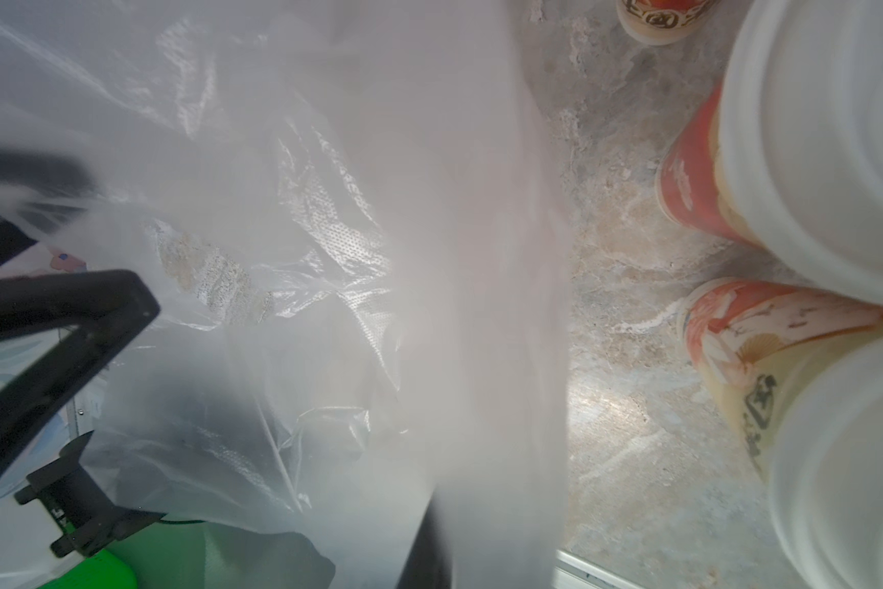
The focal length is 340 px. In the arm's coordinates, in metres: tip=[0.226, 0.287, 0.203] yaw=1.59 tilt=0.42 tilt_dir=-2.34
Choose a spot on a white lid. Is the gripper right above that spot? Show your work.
White lid: at (850, 126)
Spot straight below the gripper: (544, 333)
Gap right in the picture ~ 0.074 m
Gap up in the picture ~ 0.088 m
Picture right, in the arm's axes = (cos(yaw), sin(yaw)) = (cos(1.59), sin(1.59)) = (-0.019, 1.000)
Picture up, in the arm's axes = (-sin(yaw), cos(yaw)) = (-1.000, -0.019)
Move = gap right * picture right + gap up * picture up = 0.074 * (-0.019, 1.000) + 0.088 * (-1.000, -0.019) = (-0.089, 0.072) m
Goal = tip + move = (0.226, 0.287) + (-0.089, 0.072) = (0.137, 0.359) m
Length of the move = sqrt((-0.089)**2 + 0.072**2) = 0.114 m
Lined up (within 0.02 m)? 0.114 >= 0.02, so no
